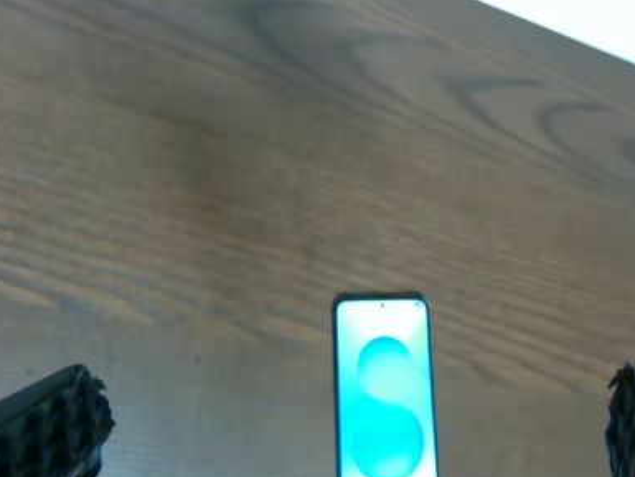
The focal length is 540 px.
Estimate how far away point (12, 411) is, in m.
0.074
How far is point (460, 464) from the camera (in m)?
0.401
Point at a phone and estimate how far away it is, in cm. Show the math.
Position in the image: (383, 345)
Edges: (335, 403), (432, 401)
Span in pixels = sqrt((432 - 335)^2 + (403 - 401)^2) = 97 px
Actual span ≈ 7.3 cm
Distance from the camera = focal length * actual span / span in pixels = 540 * 7.3 / 97 = 40.6 cm
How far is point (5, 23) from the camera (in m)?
0.364
